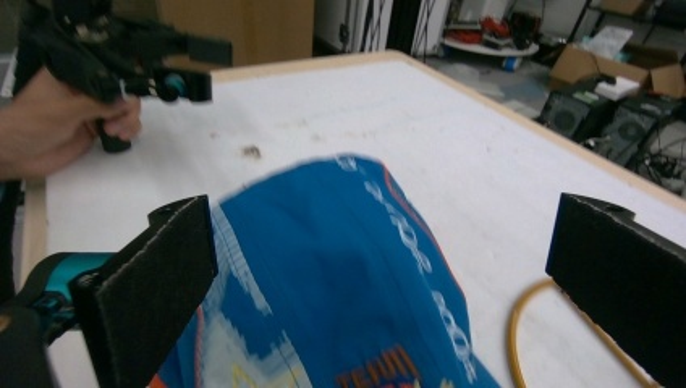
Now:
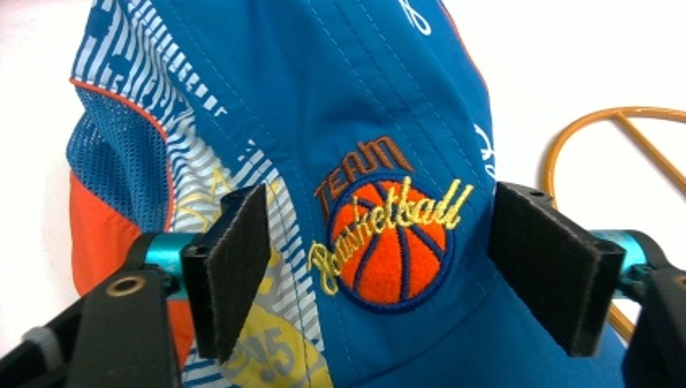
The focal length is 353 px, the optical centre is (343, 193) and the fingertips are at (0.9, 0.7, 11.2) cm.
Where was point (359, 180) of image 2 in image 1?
[380, 379]
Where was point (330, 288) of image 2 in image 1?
out of view
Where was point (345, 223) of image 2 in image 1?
out of view
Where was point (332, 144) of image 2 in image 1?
[357, 347]
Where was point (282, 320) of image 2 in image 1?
out of view
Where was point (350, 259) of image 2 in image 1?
out of view
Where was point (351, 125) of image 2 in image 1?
[374, 334]
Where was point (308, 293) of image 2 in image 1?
out of view
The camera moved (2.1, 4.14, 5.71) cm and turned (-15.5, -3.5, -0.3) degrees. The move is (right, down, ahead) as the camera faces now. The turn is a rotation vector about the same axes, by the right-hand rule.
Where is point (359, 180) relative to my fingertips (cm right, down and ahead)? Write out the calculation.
Same point in image 1: (380, 379)
Lens distortion: small
Without the rotation = (380, 379) rotated by (15.5, 3.5, 0.3) degrees = (397, 271)
Shift in y = 271 - 180 = 91 px
Pixels from centre = 271 - 193 = 78 px
Depth = (focal length * move down - pixels from centre * move ahead) / shift = (353 * 4.14 - 78 * 5.71) / 91 = (1461.42 - 445.38) / 91 = 1016.04 / 91 = 11.2 cm
Right of the camera = (x - centre x) * depth / focal length = (359 - 343) * 11.2 / 353 = 0.5 cm
Down from the camera = (y - centre y) * depth / focal length = (180 - 193) * 11.2 / 353 = -0.4 cm
Offset = (right, down, depth) - fingertips = (0.5, -0.4, 11.2) - (0.9, 0.7, 11.2) = (-0.4, -1.1, 0.0) cm
Between the fingers? maybe
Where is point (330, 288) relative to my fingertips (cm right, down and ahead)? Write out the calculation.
Same point in image 1: out of view, so can't triangulate
Depth by eye ≈ 12.0 cm
Right of the camera = (x - centre x) * depth / focal length = (330 - 343) * 12.0 / 353 = -0.4 cm
Down from the camera = (y - centre y) * depth / focal length = (288 - 193) * 12.0 / 353 = 3.2 cm
Offset = (right, down, depth) - fingertips = (-0.4, 3.2, 12.0) - (0.9, 0.7, 11.2) = (-1.3, 2.5, 0.8) cm
Between the fingers? no
